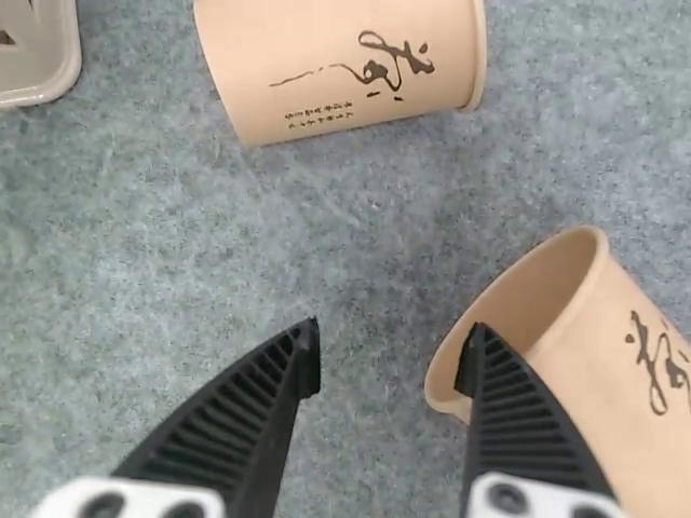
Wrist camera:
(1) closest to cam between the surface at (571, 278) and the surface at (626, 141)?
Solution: the surface at (571, 278)
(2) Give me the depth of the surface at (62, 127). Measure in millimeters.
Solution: 201 mm
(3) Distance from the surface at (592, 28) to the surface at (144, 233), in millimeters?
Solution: 216 mm
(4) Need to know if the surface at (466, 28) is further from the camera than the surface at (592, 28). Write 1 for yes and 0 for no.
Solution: 0
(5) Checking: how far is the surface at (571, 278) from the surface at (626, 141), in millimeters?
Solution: 86 mm
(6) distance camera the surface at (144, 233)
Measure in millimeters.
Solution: 194 mm
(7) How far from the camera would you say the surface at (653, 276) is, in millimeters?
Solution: 199 mm
